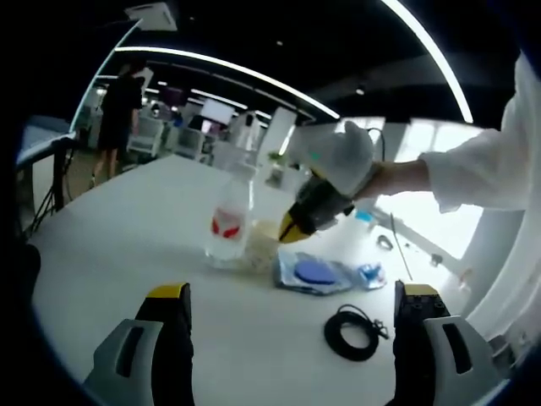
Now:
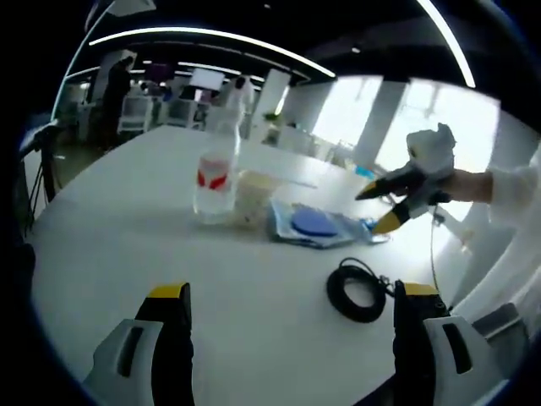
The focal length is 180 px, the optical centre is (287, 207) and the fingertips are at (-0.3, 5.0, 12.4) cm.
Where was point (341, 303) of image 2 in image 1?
[338, 344]
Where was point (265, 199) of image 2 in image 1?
[272, 249]
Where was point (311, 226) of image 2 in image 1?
[313, 274]
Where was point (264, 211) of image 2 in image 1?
[270, 260]
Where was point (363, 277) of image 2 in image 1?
[358, 321]
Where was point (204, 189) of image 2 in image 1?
[217, 236]
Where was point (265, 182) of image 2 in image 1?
[272, 231]
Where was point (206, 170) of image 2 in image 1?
[221, 220]
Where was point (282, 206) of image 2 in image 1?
[287, 256]
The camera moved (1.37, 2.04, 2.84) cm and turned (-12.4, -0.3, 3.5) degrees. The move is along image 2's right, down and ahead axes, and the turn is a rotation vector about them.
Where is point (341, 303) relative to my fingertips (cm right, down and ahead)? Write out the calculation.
In image 1: (338, 344)
Lens distortion: too large to triangulate
Depth by eye ≈ 20.8 cm
Right of the camera ≈ 7.3 cm
Down from the camera ≈ 12.8 cm
Offset = (right, down, depth) - fingertips = (7.3, 12.8, 20.8) - (-0.3, 5.0, 12.4) = (7.6, 7.8, 8.4) cm
Is that point where the fingertips would close? no
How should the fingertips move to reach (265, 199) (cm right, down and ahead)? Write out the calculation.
In image 1: (272, 249)
Lens distortion: too large to triangulate
Depth by eye ≈ 27.2 cm
Right of the camera = (x - centre x) · depth / focal length = (265 - 287) · 27.2 / 180 = -3.3 cm
Down from the camera = (y - centre y) · depth / focal length = (199 - 207) · 27.2 / 180 = -1.2 cm
Offset = (right, down, depth) - fingertips = (-3.3, -1.2, 27.2) - (-0.3, 5.0, 12.4) = (-3.0, -6.2, 14.8) cm
Is that point where the fingertips would close? no
